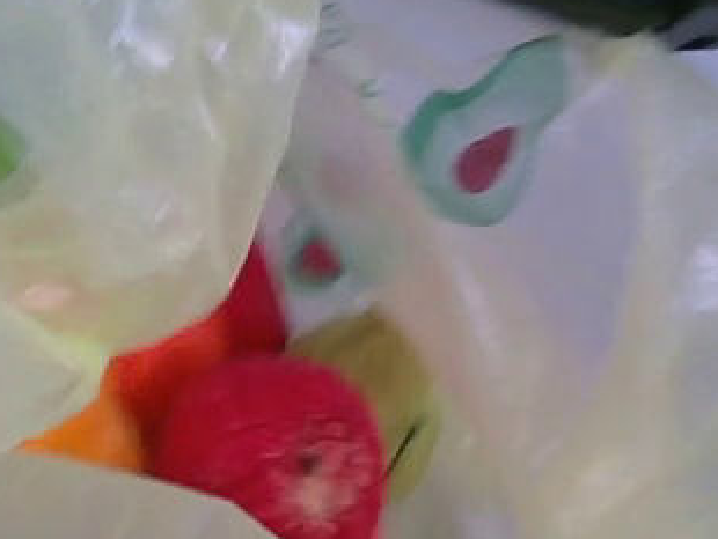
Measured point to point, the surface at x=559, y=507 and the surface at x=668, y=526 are 3.0 cm apart.
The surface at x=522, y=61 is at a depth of 19.6 cm.
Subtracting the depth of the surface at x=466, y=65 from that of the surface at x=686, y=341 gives 3.5 cm.
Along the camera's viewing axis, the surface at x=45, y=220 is 18.9 cm out.
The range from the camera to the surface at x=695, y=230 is 23.5 cm.
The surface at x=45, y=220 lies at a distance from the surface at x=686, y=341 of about 16.0 cm.
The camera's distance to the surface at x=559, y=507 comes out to 22.3 cm.
